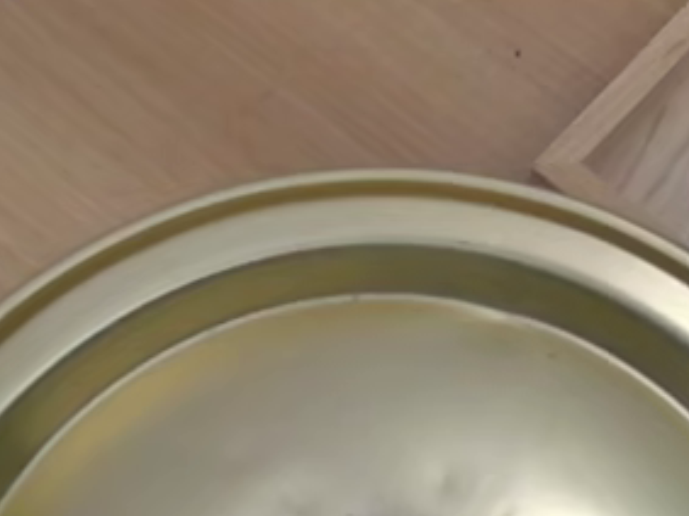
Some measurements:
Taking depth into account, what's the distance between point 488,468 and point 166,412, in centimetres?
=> Around 5.0 centimetres, point to point.
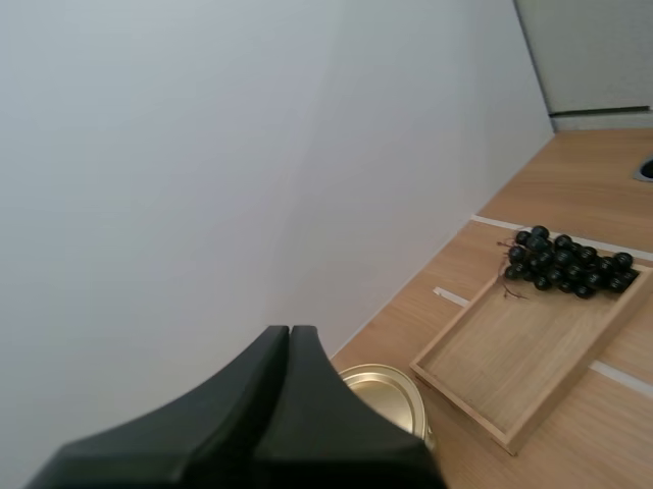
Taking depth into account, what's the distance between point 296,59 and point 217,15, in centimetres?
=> Around 10.5 centimetres, point to point.
